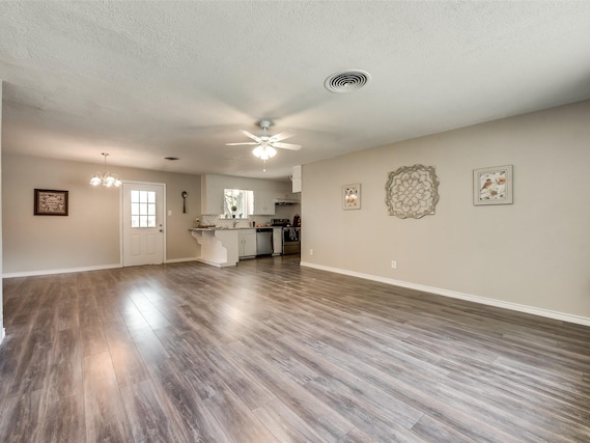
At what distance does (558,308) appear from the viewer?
3220 millimetres

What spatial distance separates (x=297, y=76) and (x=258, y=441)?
8.58 feet

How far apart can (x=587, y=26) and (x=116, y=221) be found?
24.7 feet

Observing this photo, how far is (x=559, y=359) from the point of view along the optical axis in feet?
7.50

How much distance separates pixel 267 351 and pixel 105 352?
1.38 m

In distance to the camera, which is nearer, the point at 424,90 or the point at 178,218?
the point at 424,90

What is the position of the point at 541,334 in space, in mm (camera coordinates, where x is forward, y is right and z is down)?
(2760, 2406, 1107)

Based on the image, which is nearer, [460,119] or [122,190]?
[460,119]

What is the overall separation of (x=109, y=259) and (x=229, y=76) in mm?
5614

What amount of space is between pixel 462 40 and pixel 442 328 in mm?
2572

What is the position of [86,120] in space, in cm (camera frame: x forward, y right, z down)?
(330, -267, -129)

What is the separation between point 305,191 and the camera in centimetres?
634

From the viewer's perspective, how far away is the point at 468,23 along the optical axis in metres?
1.83

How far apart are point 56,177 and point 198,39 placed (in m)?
5.51

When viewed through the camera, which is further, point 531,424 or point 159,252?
point 159,252

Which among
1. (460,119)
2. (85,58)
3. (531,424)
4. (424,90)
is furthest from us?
(460,119)

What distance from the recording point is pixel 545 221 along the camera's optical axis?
3.28 meters

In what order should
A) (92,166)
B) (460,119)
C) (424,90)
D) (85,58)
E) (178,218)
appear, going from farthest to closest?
(178,218) > (92,166) > (460,119) > (424,90) > (85,58)

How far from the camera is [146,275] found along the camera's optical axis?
5269 mm

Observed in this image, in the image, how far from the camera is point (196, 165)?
239 inches

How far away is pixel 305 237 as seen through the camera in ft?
20.8

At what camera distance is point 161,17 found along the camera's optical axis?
165cm

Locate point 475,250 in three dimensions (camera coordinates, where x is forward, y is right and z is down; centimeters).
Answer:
(380, 245, 40)
